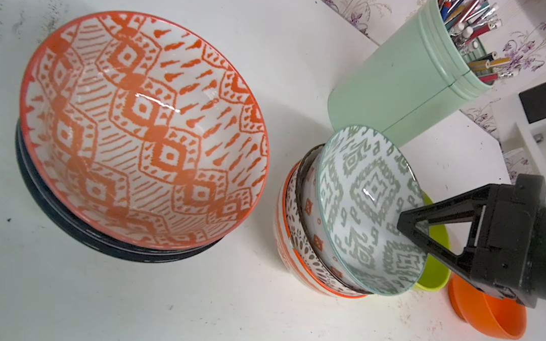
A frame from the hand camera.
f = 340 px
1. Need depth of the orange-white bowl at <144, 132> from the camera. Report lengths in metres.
0.228 m
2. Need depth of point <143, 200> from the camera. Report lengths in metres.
0.212 m
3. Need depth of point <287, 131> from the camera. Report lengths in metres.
0.364 m
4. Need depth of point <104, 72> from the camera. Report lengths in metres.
0.209 m
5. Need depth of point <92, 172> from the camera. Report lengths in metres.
0.201 m
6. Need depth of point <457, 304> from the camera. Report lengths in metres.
0.376 m
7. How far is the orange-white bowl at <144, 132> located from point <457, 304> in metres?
0.381 m
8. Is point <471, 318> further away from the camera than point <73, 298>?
yes
